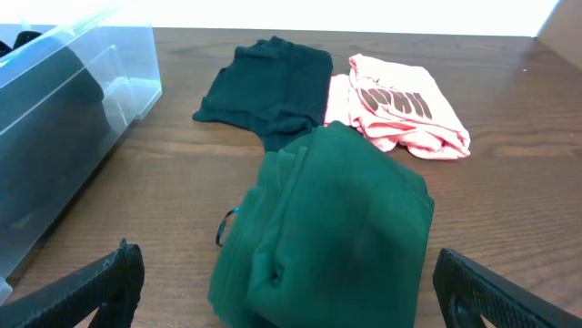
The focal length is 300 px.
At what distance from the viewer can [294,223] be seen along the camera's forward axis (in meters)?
0.175

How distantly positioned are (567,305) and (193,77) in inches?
18.41

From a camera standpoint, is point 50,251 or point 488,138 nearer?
point 50,251

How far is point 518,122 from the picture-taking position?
0.382 meters

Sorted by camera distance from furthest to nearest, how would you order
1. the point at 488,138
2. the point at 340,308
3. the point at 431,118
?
the point at 488,138, the point at 431,118, the point at 340,308

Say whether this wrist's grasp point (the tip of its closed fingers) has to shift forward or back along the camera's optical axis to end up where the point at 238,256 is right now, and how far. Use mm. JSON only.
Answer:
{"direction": "forward", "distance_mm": 87}

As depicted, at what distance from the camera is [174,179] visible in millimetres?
293

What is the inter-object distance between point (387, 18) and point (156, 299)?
0.588m

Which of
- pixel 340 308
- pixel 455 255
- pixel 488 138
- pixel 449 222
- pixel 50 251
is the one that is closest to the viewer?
pixel 455 255

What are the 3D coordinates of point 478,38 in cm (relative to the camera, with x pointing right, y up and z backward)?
(37.3, 24.3, -57.2)

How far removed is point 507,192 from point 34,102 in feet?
1.372

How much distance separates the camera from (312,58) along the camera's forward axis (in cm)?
42.4

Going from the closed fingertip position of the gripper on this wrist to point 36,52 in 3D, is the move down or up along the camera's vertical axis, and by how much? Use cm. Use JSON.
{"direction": "up", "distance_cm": 10.9}

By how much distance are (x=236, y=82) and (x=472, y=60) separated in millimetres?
409

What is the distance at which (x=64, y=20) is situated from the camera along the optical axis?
54.3 centimetres

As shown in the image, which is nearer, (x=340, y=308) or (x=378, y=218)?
(x=340, y=308)

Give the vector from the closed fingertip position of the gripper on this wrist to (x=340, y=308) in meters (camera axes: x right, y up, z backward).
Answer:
(0.030, -0.049, -0.075)

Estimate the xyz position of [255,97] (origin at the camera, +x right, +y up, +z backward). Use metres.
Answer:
(-0.040, 0.081, -0.366)

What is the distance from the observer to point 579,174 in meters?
0.319

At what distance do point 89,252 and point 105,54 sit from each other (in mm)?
175

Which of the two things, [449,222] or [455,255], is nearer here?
[455,255]

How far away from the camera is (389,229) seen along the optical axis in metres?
0.205

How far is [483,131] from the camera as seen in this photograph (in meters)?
0.365

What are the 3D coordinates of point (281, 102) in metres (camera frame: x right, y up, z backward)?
(-0.008, 0.073, -0.358)

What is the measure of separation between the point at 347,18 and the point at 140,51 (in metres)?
0.396

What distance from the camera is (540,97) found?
42.8 cm

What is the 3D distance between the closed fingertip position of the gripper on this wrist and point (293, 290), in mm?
72
